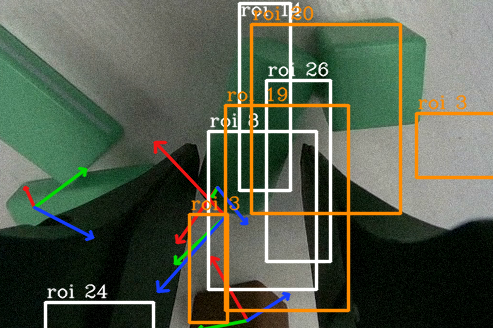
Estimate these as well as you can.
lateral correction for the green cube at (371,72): right
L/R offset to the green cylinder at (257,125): right 4 mm
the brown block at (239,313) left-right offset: left 6 mm
